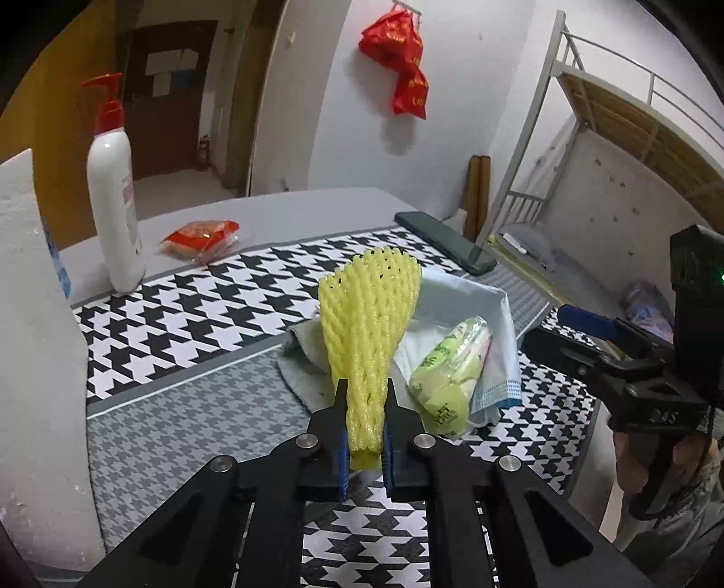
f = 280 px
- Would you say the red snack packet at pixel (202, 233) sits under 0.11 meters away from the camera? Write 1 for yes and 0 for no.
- 0
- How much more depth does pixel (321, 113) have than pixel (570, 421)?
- Around 0.786 meters.
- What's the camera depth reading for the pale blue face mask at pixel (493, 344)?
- Around 0.188 meters.
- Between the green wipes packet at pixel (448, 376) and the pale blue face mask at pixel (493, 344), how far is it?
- Around 0.053 meters.
